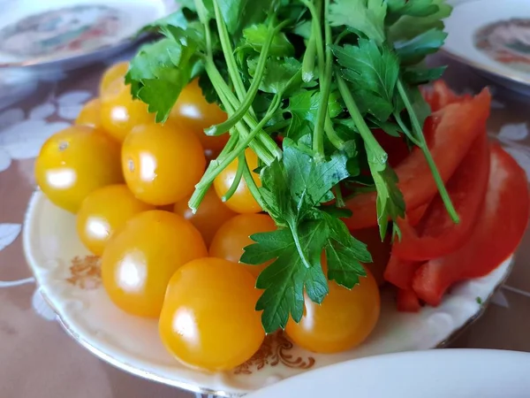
Report the depth value at the parsley stem located at [427, 153]. I need it in mm. Use a full sentence.
In camera coordinates, the parsley stem located at [427, 153] has a depth of 237 mm.

How far into the scene is the parsley leaf located at [299, 233], counting from the camera? I need it in mm. Use a full sentence.
The parsley leaf located at [299, 233] appears at a camera distance of 225 mm.

depth of the yellow cherry tomato located at [211, 315]
I need it in mm. Use a full sentence.
Along the camera's viewing axis, the yellow cherry tomato located at [211, 315] is 231 mm out.

how far away is the surface at [186, 103] from the camera in this shot
I need it in mm. Use a full sentence.
The estimated depth of the surface at [186, 103] from the camera is 276 mm.

How distant is the red bell pepper slice located at [442, 152] from the yellow cherry tomato located at [211, 315]? I need it in mm. Use a full sentence.
The actual distance between the yellow cherry tomato located at [211, 315] and the red bell pepper slice located at [442, 152] is close to 94 mm.

Estimate the distance between the camera and the red bell pepper slice located at [442, 152]. I need it in mm. Use a full sentence.
The distance between the lens and the red bell pepper slice located at [442, 152] is 266 mm.

